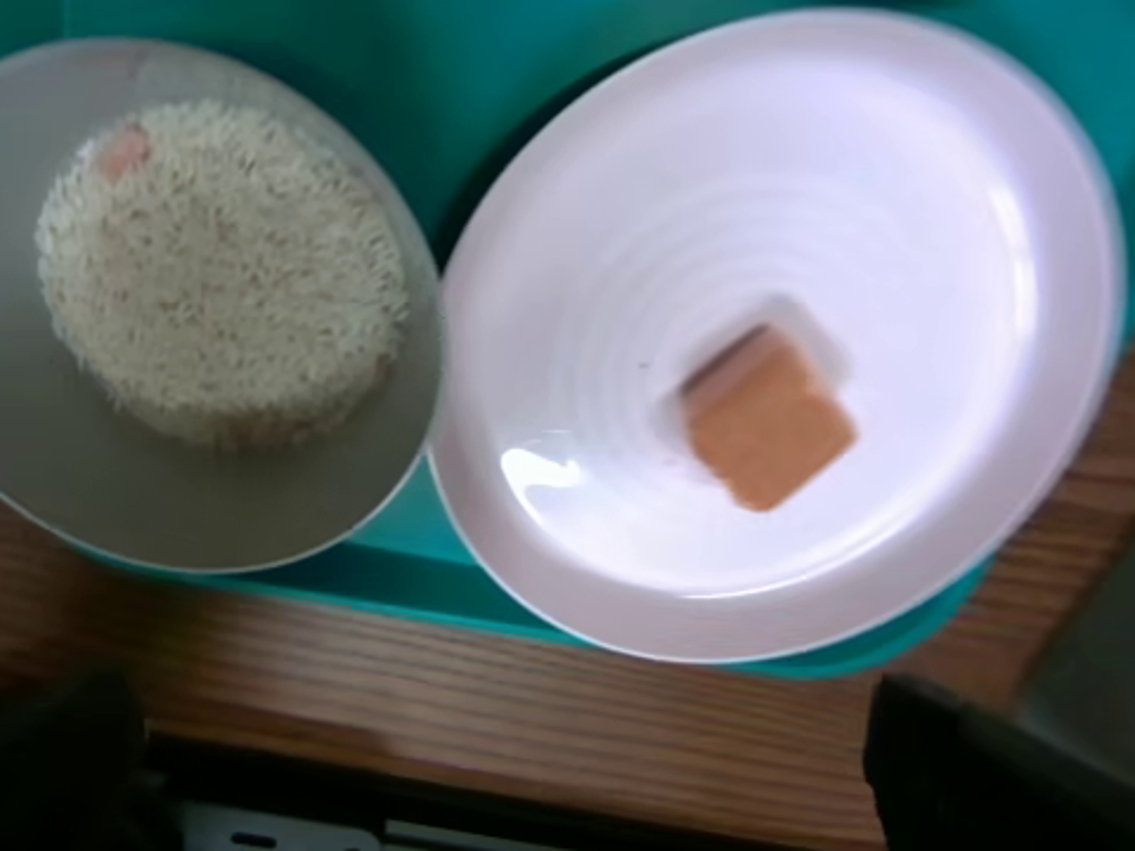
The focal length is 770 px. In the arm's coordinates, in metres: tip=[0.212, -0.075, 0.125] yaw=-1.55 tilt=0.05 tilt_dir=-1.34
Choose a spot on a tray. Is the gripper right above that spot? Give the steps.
Tray: pixel (443, 74)
Spot straight below the gripper: (479, 350)
Offset right in the picture ≈ -0.008 m
Offset up in the picture ≈ 0.068 m
Picture right, in the arm's axes = (cos(yaw), sin(yaw)) = (cos(-1.55), sin(-1.55)) = (0.021, -1.000)
Picture up, in the arm's axes = (-sin(yaw), cos(yaw)) = (1.000, 0.021)
Move = offset right · picture right + offset up · picture up = -0.008 · (0.021, -1.000) + 0.068 · (1.000, 0.021) = (0.068, 0.009) m
Target = tip + move = (0.212, -0.075) + (0.068, 0.009) = (0.280, -0.066) m
Length of the move = √(0.068² + 0.009²) = 0.069 m
Lined up (within 0.02 m)? 0.069 ≥ 0.02, so no
